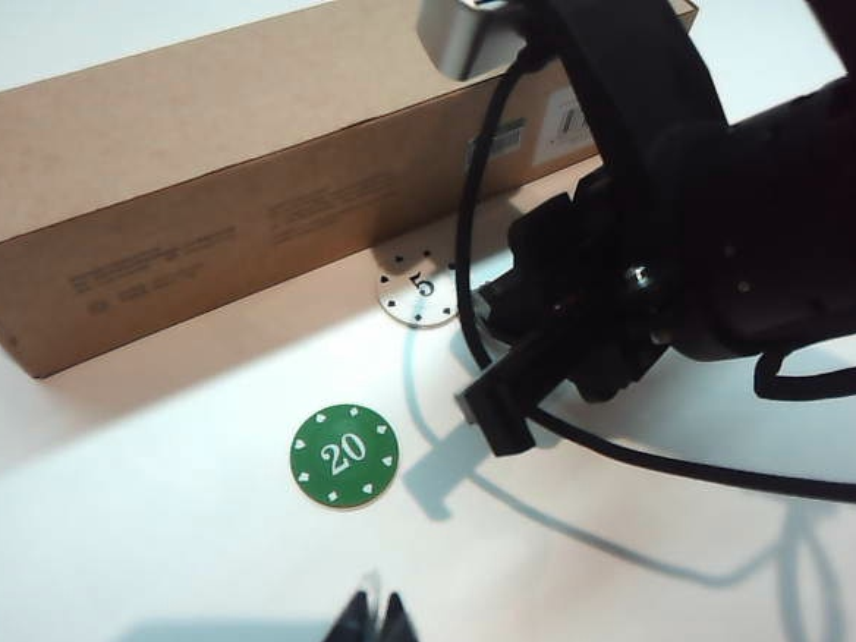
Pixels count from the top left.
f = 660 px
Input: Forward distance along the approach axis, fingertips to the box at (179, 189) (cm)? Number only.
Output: 14.2
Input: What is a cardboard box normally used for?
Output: It is normally used for storing, packing or shipping things.
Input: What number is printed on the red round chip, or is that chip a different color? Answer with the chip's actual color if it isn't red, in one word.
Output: Green
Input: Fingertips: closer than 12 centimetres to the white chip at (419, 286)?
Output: No.
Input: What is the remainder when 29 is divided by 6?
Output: The remainder is 5.
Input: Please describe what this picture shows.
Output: A black robot arm with cables reaches over a white surface that holds a long cardboard box and two round chips, one green and one white.
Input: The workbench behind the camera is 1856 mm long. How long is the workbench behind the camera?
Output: The workbench is 1856 mm long.
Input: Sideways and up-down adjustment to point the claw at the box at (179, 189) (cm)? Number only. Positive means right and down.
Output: (-7.3, -2.3)
